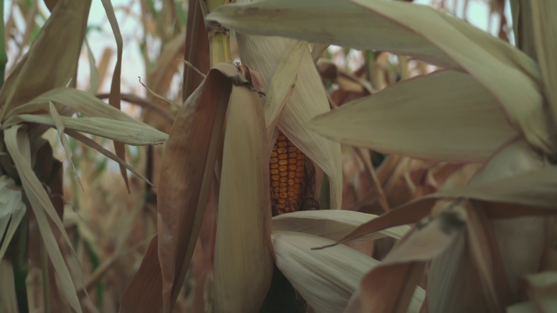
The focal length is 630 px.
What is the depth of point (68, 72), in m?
0.786
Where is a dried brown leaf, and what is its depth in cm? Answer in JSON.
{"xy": [188, 178], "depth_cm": 52.5}
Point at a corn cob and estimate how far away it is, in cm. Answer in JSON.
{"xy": [286, 176], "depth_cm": 58.6}
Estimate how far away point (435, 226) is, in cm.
38.2
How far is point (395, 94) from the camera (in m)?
0.431
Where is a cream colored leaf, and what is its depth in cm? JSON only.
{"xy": [422, 119], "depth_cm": 42.9}
